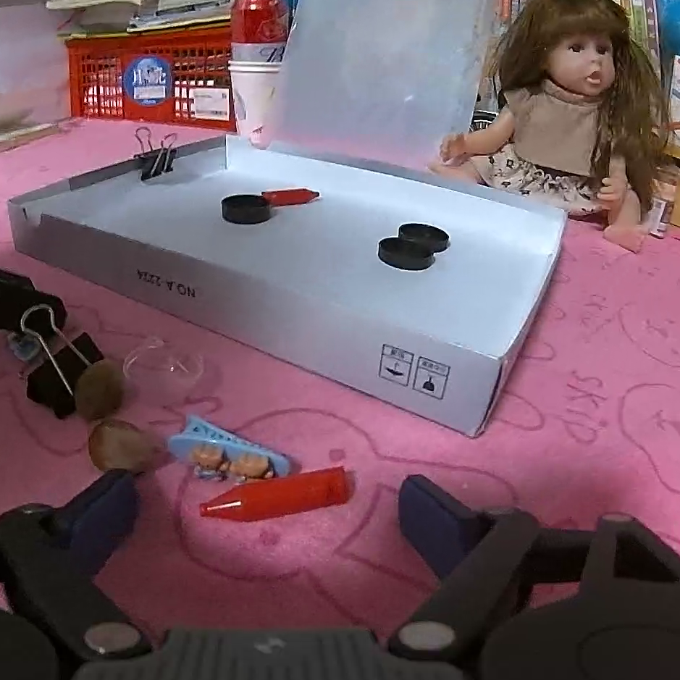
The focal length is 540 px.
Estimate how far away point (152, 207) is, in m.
0.380
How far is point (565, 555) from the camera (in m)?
0.079
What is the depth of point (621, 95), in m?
0.370
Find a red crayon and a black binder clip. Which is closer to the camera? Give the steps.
Red crayon: at (259, 500), depth ≈ 15.7 cm
Black binder clip: at (158, 160), depth ≈ 40.0 cm
Depths: 15.7 < 40.0
Answer: red crayon
